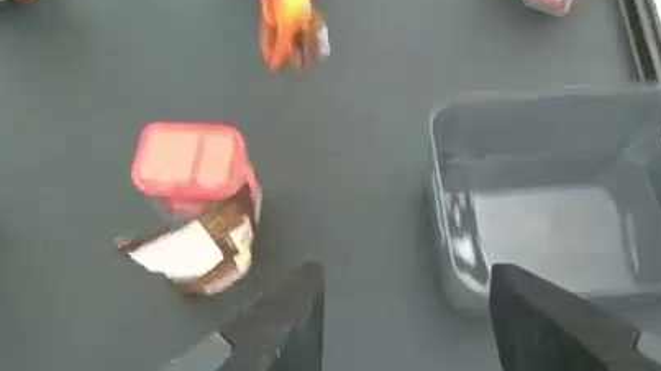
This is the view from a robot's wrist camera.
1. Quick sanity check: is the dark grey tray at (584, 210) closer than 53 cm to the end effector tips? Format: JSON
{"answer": true}
